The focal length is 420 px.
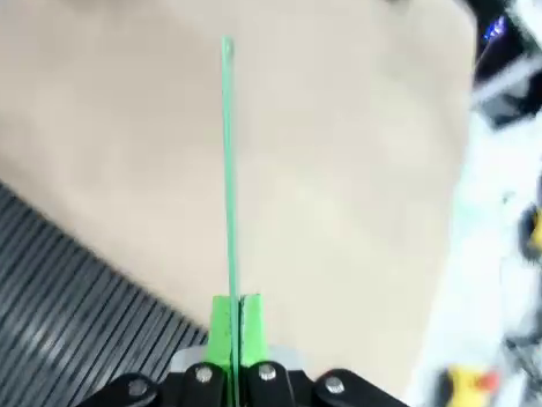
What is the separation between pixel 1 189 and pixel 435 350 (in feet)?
2.313

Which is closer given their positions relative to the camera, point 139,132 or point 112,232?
point 112,232

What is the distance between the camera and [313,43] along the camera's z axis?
51.0cm

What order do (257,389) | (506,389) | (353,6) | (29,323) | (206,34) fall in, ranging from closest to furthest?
1. (257,389)
2. (29,323)
3. (206,34)
4. (353,6)
5. (506,389)

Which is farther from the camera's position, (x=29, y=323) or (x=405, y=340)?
(x=405, y=340)

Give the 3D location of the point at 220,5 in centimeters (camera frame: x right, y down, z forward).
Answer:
(-5.7, -23.3, 45.2)

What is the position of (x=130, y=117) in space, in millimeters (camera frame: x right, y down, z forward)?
(-126, -78, 358)

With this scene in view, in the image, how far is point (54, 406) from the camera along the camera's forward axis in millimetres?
239

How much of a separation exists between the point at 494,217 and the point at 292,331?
27.33 inches

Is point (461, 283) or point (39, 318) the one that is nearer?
point (39, 318)

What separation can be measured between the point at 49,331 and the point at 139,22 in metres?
0.311

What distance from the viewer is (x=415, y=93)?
1.943 ft

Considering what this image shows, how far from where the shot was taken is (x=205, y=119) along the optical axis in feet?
1.304

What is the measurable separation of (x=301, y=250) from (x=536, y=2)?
208.6 centimetres

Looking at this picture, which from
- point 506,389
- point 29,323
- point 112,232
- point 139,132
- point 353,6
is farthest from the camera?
point 506,389

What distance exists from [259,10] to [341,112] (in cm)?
16.1

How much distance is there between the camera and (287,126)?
446 millimetres

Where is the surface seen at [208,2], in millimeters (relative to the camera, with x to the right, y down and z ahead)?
(-69, -232, 443)

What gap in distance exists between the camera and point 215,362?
0.115 m

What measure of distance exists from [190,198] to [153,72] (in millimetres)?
132

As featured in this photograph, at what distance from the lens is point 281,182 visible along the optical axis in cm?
42.1

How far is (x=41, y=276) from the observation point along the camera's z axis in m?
0.262

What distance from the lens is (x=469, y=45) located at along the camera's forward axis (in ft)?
2.468
